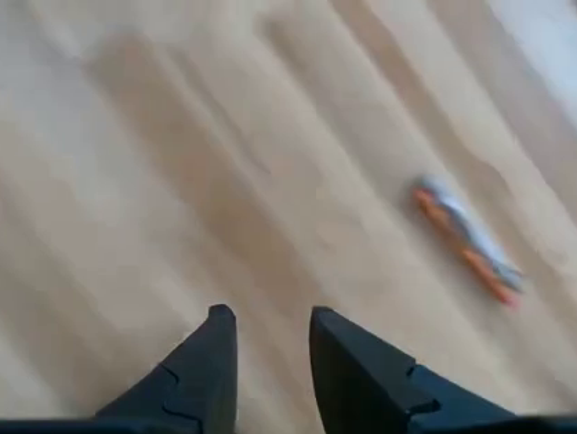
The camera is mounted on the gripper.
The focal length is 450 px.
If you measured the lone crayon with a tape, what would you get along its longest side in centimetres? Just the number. 9.6
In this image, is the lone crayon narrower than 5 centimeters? Yes
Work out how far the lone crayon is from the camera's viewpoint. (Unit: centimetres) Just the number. 26.9
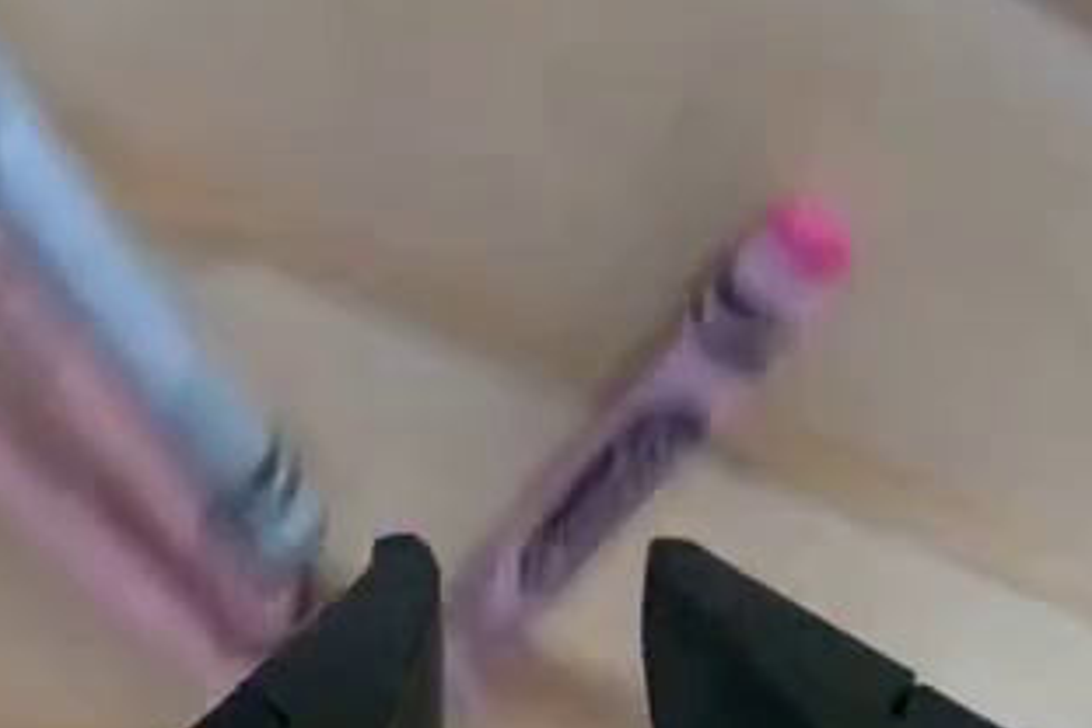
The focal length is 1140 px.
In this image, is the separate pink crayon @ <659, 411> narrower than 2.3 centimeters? Yes
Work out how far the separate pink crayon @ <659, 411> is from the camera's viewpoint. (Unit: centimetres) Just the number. 11.5
